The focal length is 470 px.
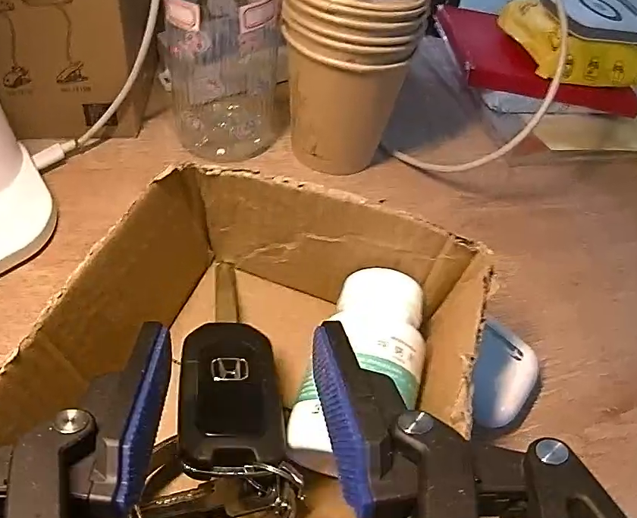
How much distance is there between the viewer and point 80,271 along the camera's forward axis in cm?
14.0

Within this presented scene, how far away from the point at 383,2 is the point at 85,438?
0.196 metres

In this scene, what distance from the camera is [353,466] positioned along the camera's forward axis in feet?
0.244

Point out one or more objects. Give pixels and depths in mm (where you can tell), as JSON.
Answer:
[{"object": "clear glass", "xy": [222, 80]}, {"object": "lamp carton", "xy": [6, 4], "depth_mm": 182}, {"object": "white pill bottle", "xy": [370, 337], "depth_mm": 164}, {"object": "box", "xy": [127, 246], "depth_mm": 160}]

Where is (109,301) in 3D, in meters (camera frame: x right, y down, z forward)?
(-0.075, 0.017, 0.158)

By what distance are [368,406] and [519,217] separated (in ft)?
0.758

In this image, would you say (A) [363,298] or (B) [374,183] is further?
(B) [374,183]

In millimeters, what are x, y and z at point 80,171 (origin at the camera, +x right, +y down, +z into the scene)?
(-143, -52, 254)

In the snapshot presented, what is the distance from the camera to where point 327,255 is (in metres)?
0.197

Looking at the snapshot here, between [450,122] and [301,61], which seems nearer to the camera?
[301,61]

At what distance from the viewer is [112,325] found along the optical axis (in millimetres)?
163

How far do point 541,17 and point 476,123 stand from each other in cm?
10.8

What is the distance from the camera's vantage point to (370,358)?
0.158 m

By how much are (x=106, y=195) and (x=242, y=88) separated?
3.91 inches

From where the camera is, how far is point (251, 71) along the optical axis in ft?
0.733

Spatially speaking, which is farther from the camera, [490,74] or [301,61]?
[490,74]

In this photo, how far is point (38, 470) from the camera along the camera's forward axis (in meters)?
0.061

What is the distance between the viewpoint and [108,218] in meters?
0.237
